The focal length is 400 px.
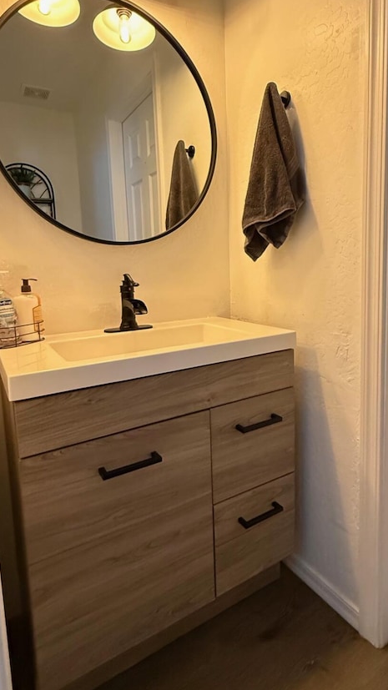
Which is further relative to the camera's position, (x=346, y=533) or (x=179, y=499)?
(x=346, y=533)

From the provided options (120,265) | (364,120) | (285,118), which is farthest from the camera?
(120,265)

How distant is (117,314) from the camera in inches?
54.2

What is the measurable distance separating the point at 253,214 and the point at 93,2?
832 millimetres

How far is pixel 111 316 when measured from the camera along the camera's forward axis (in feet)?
4.49

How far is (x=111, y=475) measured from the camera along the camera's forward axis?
0.93 metres

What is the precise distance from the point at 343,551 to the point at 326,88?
1.37 m

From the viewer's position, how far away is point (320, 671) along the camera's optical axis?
1150mm

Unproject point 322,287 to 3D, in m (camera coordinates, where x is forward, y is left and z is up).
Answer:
(1.19, -0.39, 0.18)

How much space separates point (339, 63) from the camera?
1018mm

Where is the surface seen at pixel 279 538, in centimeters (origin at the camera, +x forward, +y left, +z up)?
(130, -27, -60)

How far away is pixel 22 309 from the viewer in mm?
1145

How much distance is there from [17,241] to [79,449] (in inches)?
26.3

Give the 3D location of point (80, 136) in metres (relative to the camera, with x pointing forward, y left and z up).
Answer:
(1.23, 0.36, 0.67)

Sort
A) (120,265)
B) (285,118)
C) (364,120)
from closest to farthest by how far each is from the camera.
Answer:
(364,120)
(285,118)
(120,265)

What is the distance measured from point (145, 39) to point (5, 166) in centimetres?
65

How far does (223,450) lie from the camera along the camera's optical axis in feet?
3.67

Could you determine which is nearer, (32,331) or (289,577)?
(32,331)

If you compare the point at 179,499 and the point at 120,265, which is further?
the point at 120,265

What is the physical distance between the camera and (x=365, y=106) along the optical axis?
955 mm

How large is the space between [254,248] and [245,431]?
0.59 metres

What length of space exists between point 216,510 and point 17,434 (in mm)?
583

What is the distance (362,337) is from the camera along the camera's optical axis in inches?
42.6
